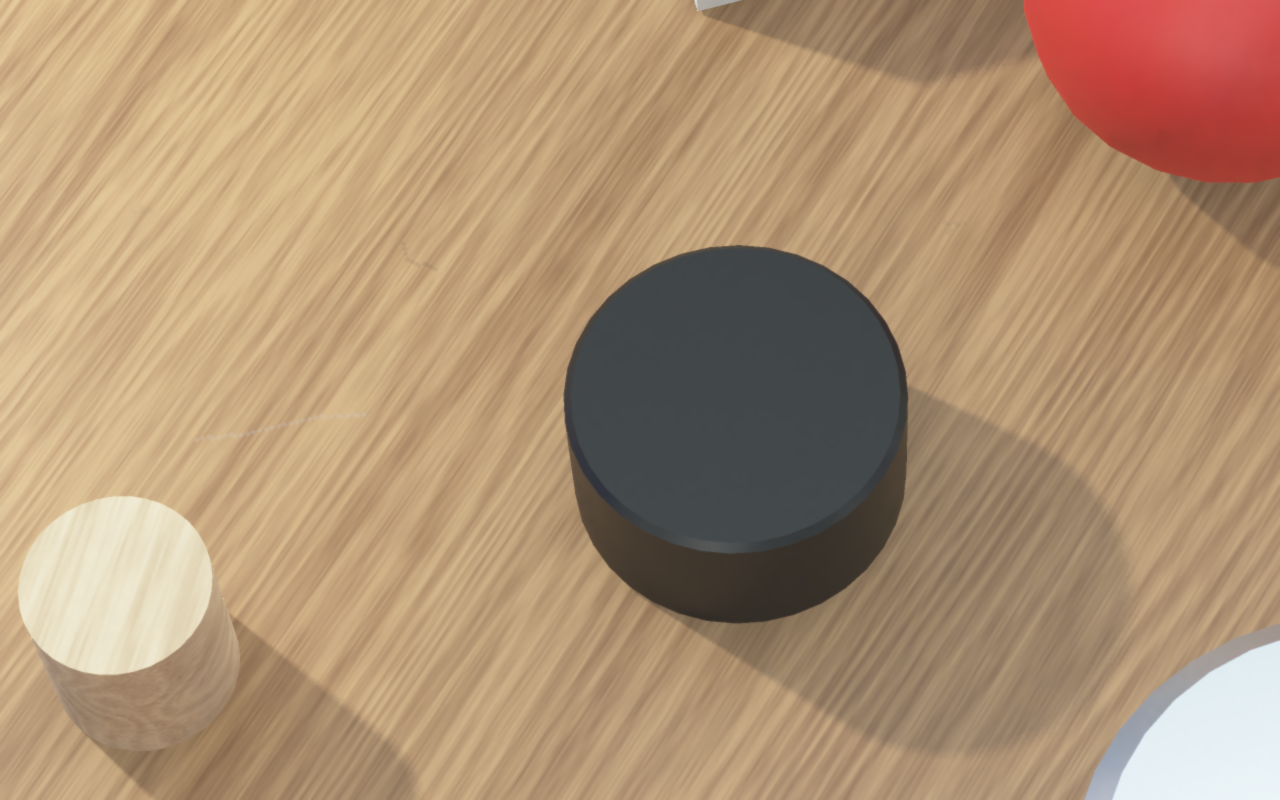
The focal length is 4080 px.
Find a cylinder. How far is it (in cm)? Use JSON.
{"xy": [130, 623], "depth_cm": 59.6}
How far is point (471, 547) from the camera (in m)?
0.632
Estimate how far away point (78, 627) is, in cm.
59.6
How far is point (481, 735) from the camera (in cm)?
61.7
